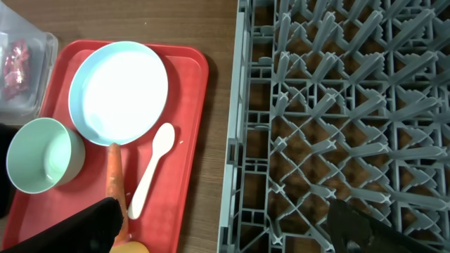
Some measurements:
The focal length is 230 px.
(1) If every pixel's x were replaced by width minus x, which side would the large grey plastic grid rack located at (342, 91) land on, left or right?
Solution: left
(2) If the gripper was sweeping leftward in the camera view to line up with the cup located at (46, 154) and stopped now, which describes its error, overshot or stopped short?
Solution: stopped short
(3) If the left and right halves of the photo were swapped, would the part of the large grey plastic grid rack located at (342, 91) end up in the left half?
Solution: yes
(4) Someone sees this photo directly on a screen. Which half, left or right, should they look at to find the cup located at (46, 154)?
Solution: left
